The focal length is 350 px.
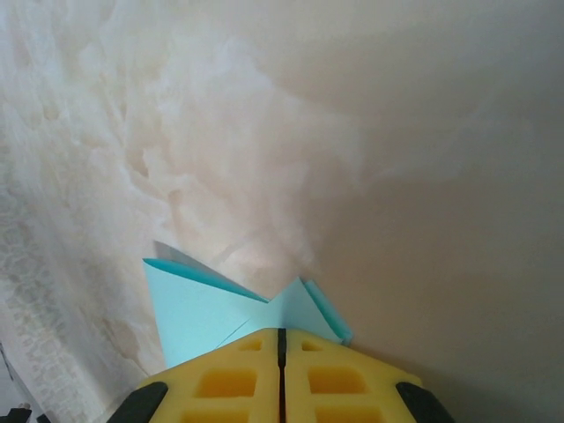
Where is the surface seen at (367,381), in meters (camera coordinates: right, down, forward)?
(0.016, 0.031, 0.065)

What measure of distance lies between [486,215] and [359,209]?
0.073ft

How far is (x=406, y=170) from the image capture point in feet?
0.198

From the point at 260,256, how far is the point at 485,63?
6.4 cm

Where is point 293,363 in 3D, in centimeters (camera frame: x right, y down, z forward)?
(0.2, 3.0, 7.1)

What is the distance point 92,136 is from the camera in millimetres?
136

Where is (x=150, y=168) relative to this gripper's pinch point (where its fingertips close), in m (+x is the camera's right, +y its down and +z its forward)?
(-0.044, -0.051, 0.021)

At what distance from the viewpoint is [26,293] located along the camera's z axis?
314mm

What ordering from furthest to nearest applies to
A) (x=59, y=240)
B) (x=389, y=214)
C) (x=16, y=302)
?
1. (x=16, y=302)
2. (x=59, y=240)
3. (x=389, y=214)

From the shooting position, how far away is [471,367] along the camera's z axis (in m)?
0.063

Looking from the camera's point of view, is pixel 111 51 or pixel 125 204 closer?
pixel 111 51

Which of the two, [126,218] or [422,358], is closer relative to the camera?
[422,358]

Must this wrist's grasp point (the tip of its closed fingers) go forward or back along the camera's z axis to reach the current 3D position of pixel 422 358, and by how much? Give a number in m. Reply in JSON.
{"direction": "back", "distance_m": 0.024}

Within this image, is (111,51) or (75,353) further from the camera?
(75,353)

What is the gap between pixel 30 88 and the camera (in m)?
0.164

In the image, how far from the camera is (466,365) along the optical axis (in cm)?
6.3

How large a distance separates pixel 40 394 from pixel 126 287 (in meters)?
0.437

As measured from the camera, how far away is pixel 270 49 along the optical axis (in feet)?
0.233

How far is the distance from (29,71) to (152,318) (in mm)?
127

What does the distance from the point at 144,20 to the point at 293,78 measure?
2.12 inches

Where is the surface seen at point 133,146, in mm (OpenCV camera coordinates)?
(-51, -23, 117)

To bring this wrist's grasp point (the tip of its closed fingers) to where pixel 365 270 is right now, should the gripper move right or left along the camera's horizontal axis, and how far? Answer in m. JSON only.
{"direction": "right", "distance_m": 0.017}

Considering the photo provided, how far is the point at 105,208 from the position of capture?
0.483 feet

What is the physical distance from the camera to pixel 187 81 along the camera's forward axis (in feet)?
0.296

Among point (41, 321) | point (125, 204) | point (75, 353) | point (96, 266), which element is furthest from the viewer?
point (41, 321)

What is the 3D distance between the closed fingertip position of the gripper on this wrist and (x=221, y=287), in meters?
0.027
